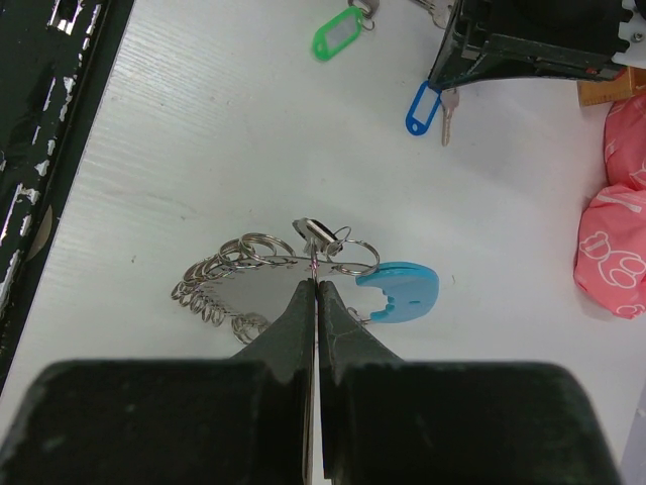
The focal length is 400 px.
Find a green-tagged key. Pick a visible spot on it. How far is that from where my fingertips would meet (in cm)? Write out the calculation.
Where the fingertips would meet: at (317, 288), depth ≈ 14.9 cm
Green-tagged key: at (334, 38), depth ≈ 28.2 cm
Ahead = object depth − fingertip depth = 28.2 − 14.9 = 13.3 cm
Right of the fingertips ≈ 1.0 cm
Down from the fingertips ≈ -16.4 cm
Total distance = √(ahead² + right² + down²) = √(13.3² + 1.0² + (-16.4)²) = 21.1 cm
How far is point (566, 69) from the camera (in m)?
0.235
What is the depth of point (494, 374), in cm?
3.3
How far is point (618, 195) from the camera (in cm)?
38.8
